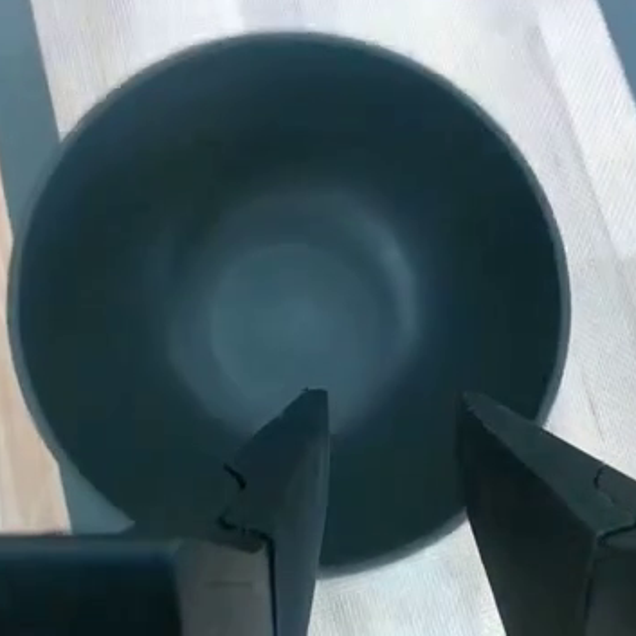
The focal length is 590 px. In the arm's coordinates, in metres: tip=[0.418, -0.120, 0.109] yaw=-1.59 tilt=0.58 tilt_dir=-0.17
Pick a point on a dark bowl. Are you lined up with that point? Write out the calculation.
Dark bowl: pixel (287, 236)
Spot straight below the gripper: (340, 427)
Gap right in the picture ≈ -0.020 m
Gap up in the picture ≈ 0.068 m
Picture right, in the arm's axes = (cos(yaw), sin(yaw)) = (cos(-1.59), sin(-1.59)) = (-0.019, -1.000)
Picture up, in the arm's axes = (-sin(yaw), cos(yaw)) = (1.000, -0.019)
Move = gap right × picture right + gap up × picture up = -0.020 × (-0.019, -1.000) + 0.068 × (1.000, -0.019) = (0.068, 0.019) m
Target = tip + move = (0.418, -0.120) + (0.068, 0.019) = (0.486, -0.101) m
Length of the move = √(0.068² + 0.019²) = 0.071 m
Lined up (within 0.02 m)? 0.071 ≥ 0.02, so no
